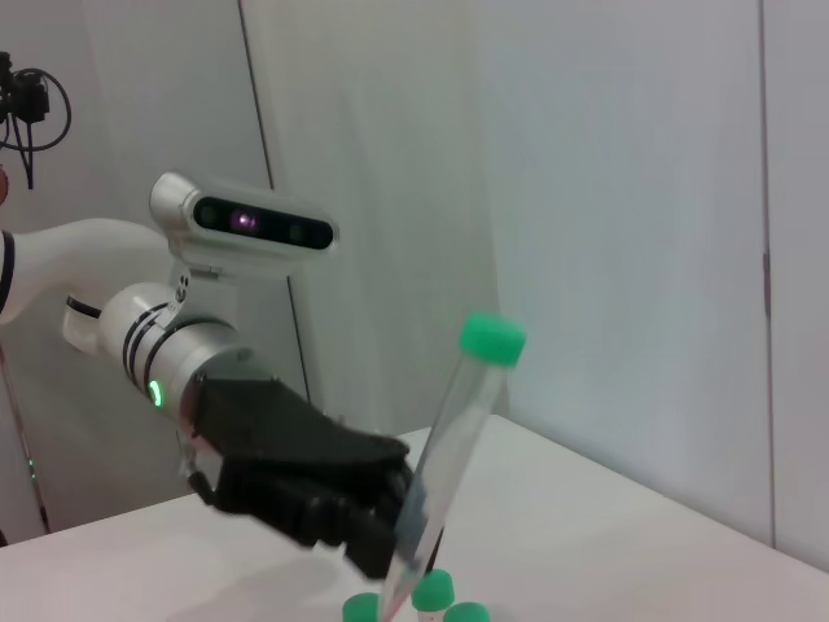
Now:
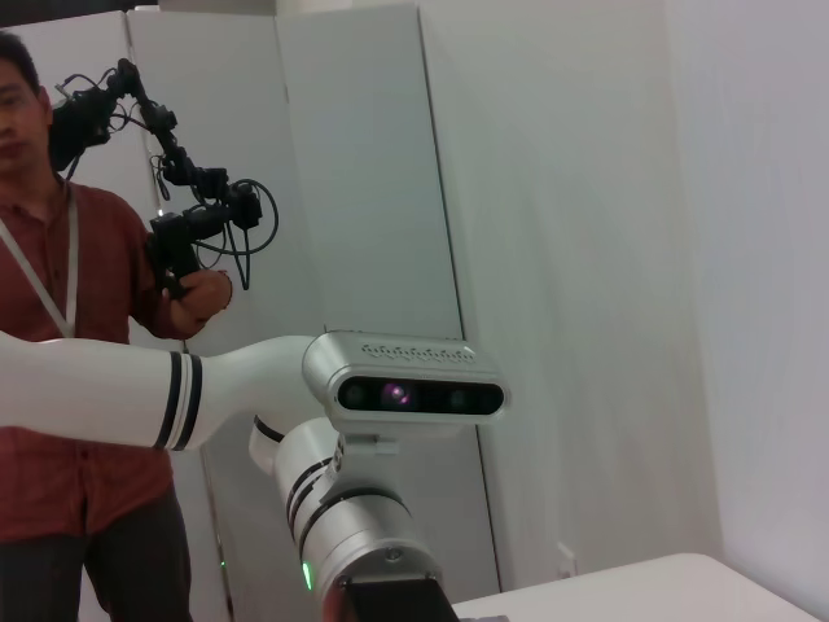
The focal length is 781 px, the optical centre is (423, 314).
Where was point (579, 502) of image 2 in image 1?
[393, 391]
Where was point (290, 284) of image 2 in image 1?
[91, 186]
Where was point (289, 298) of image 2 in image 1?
[91, 201]
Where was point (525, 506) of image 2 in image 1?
[344, 400]
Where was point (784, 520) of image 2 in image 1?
[557, 377]
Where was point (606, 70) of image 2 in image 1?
out of view
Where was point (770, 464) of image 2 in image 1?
[547, 332]
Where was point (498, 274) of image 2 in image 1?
[313, 177]
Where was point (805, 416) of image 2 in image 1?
[573, 288]
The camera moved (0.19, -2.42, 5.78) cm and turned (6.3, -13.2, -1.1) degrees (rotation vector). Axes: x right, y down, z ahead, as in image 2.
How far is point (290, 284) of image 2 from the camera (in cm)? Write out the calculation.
Same point in image 1: (91, 186)
Lens distortion: small
Corrected for the turn = (91, 186) rotated by (-6.3, 13.2, 1.1) degrees = (292, 275)
Parallax in y = 275 − 284 = -9 px, too small to triangulate
Depth by eye ≈ 204.0 cm
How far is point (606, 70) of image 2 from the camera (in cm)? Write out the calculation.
Same point in image 1: out of view, so can't triangulate
Depth by eye ≈ 129.8 cm
